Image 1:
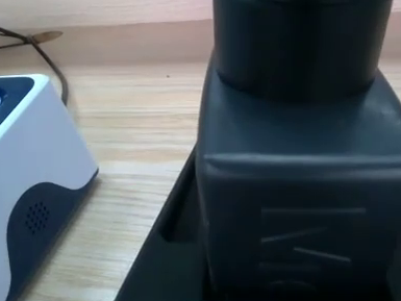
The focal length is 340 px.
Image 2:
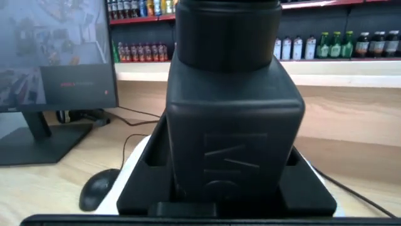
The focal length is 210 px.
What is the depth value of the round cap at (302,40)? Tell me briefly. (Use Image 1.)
About 5.5cm.
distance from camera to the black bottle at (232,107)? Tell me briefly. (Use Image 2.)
Somewhere near 5.1cm.
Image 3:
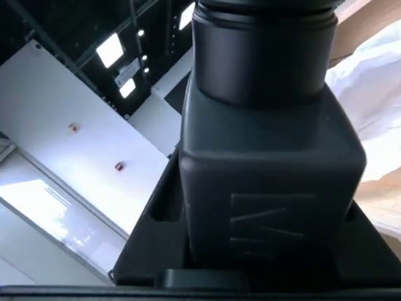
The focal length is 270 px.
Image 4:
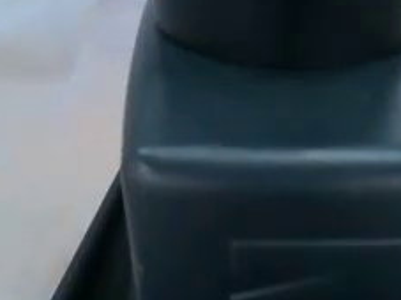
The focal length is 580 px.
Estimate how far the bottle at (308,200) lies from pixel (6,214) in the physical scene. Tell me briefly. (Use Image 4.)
About 11.6cm.
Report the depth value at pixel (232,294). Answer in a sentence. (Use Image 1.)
I'd say 7.0cm.
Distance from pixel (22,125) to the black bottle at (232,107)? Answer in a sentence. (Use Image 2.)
I get 77.4cm.
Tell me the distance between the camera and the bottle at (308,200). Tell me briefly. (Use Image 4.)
Estimated at 5.2cm.
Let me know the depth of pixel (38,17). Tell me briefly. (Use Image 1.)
About 50.8cm from the camera.
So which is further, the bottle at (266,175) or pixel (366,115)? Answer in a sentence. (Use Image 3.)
It's pixel (366,115).
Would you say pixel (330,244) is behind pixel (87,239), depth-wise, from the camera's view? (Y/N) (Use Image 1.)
N.
